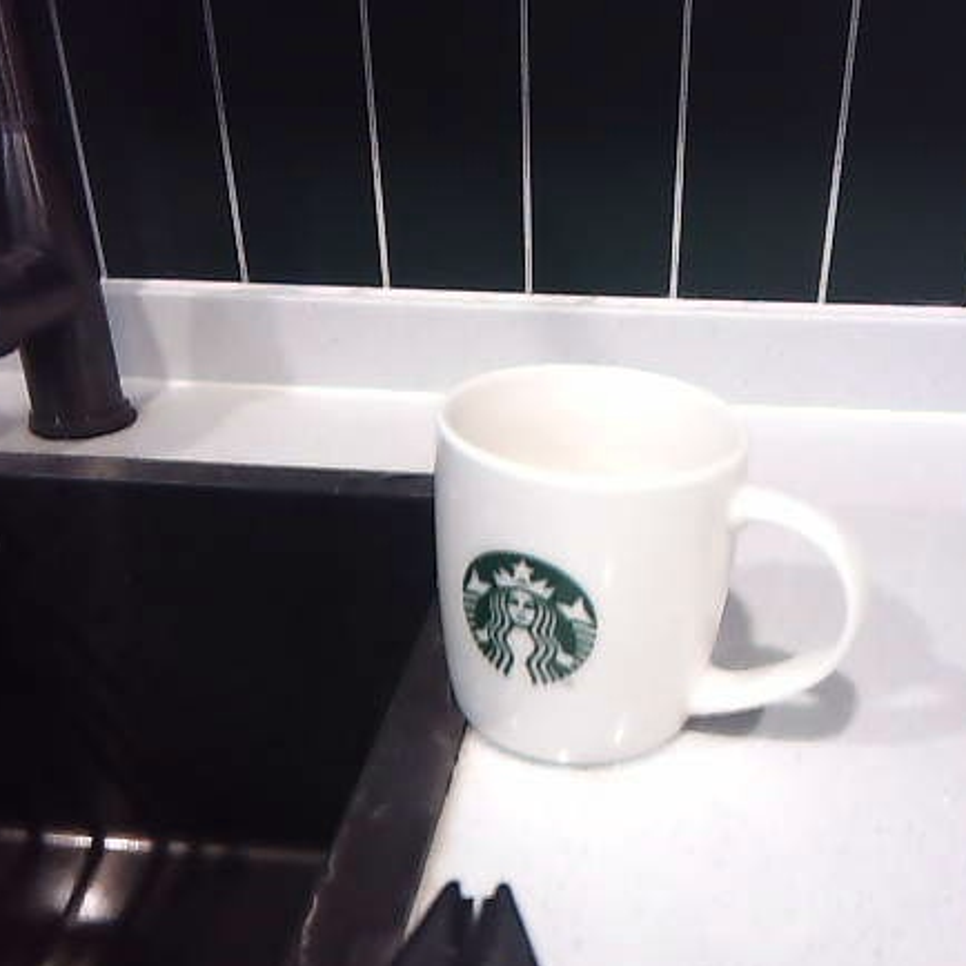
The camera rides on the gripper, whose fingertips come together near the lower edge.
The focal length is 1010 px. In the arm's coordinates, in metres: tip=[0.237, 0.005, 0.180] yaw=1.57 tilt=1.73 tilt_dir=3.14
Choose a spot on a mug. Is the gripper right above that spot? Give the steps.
Mug: pixel (593, 495)
Spot straight below the gripper: below the image
Gap right in the image ≈ 0.009 m
Gap up in the image ≈ 0.156 m
Image right, in the arm's axes = (cos(yaw), sin(yaw)) = (cos(1.57), sin(1.57)) = (0.001, 1.000)
Image up, in the arm's axes = (-sin(yaw), cos(yaw)) = (-1.000, 0.001)
Move = gap right * image right + gap up * image up = 0.009 * (0.001, 1.000) + 0.156 * (-1.000, 0.001) = (-0.156, 0.009) m
Target = tip + move = (0.237, 0.005) + (-0.156, 0.009) = (0.081, 0.014) m
Distance to move = sqrt((-0.156)^2 + 0.009^2) = 0.156 m
Lined up (within 0.02 m)? 0.156 >= 0.02, so no
